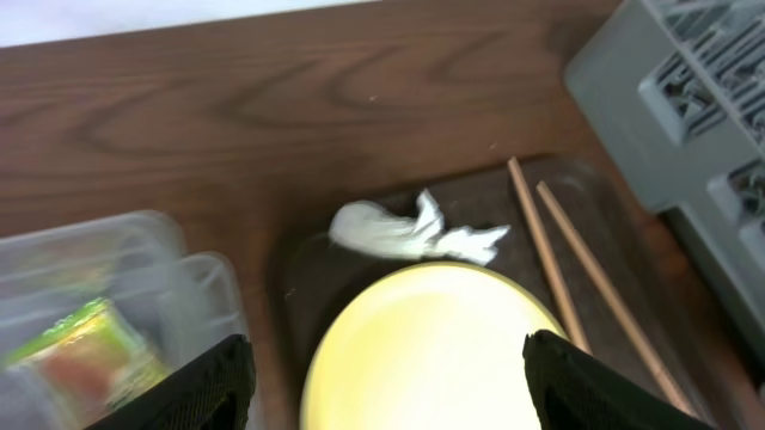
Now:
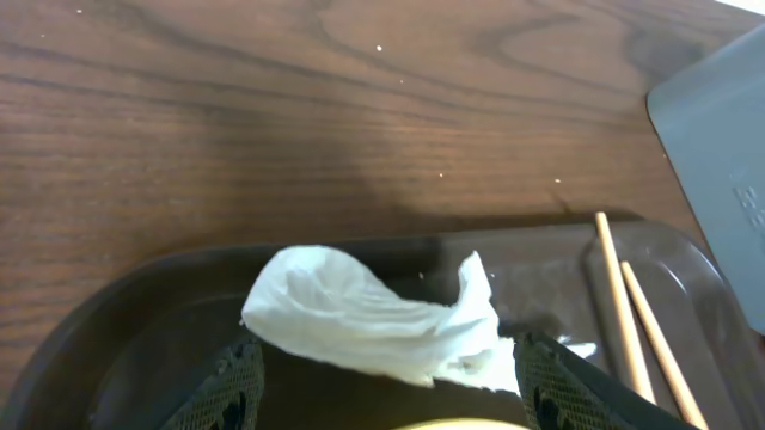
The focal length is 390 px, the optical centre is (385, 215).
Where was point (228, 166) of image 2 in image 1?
[311, 179]
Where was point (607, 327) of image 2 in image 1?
[526, 223]
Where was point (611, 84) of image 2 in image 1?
[533, 72]
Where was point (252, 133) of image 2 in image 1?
[318, 161]
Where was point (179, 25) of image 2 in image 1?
[274, 118]
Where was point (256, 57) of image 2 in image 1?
[312, 123]
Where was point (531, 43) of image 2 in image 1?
[469, 63]
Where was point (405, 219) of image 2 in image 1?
[401, 186]
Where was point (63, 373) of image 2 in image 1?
[273, 267]
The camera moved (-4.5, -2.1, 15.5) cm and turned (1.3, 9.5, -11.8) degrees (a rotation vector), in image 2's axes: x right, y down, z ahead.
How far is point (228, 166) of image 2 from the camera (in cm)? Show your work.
Same point in image 1: (311, 179)
Lens distortion: small
Without the rotation = (311, 179) rotated by (-1.3, -9.5, 11.8) degrees = (251, 165)
Shift in x = 251 - 228 = 23 px
Pixels from centre = 251 - 385 = -134 px
Depth = (focal length * move right - pixels from centre * move ahead) / shift = (390 * (-4.5) - (-134) * 15.5) / 23 = (-1755 - (-2077)) / 23 = 322 / 23 = 14.0 cm
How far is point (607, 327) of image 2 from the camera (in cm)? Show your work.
Same point in image 1: (526, 223)
Lens distortion: small
Without the rotation = (526, 223) rotated by (-1.3, -9.5, 11.8) degrees = (452, 252)
Shift in x = 452 - 607 = -155 px
Pixels from centre = 452 - 385 = 67 px
Depth = (focal length * move right - pixels from centre * move ahead) / shift = (390 * (-4.5) - 67 * 15.5) / (-155) = (-1755 - 1038.5) / (-155) = -2793.5 / (-155) = 18.0 cm
